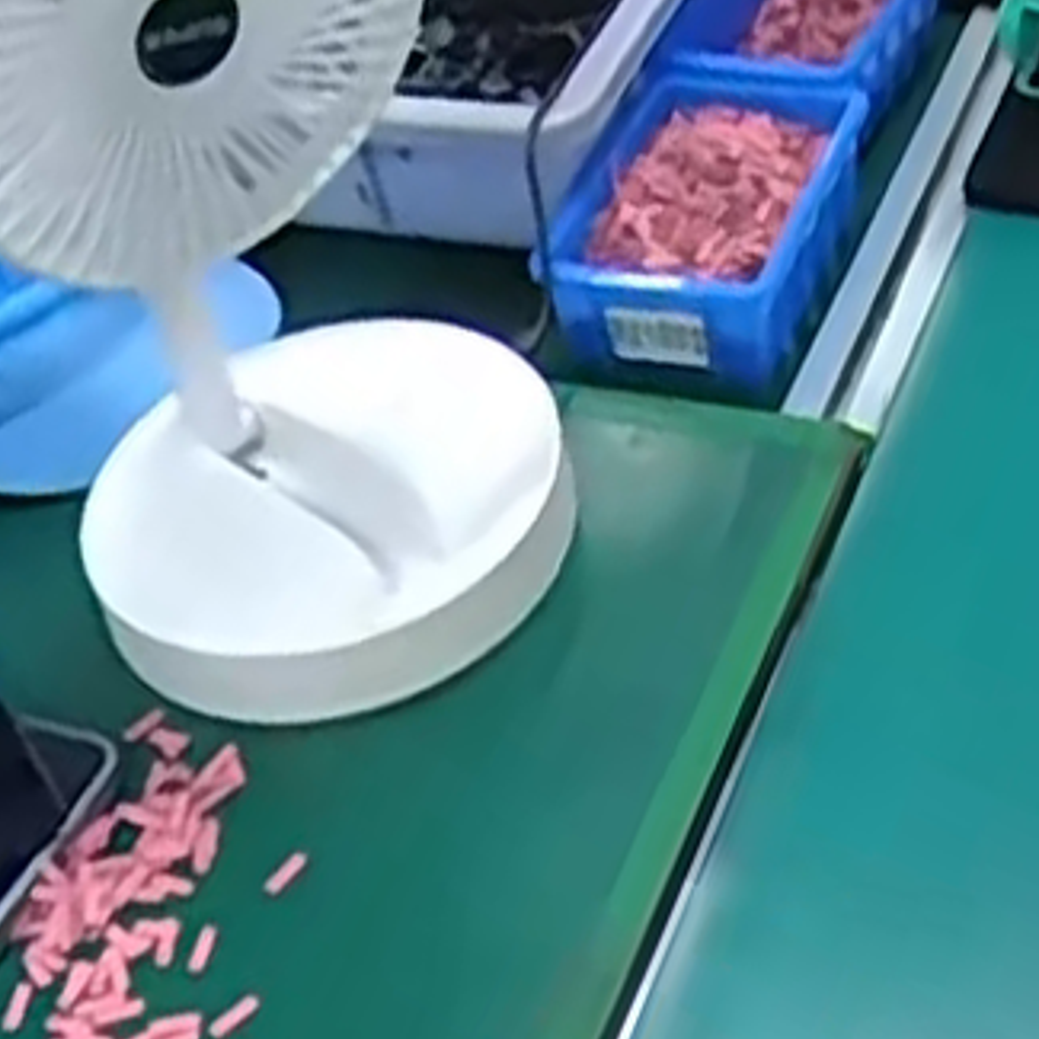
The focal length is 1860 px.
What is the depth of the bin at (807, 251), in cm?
74.6
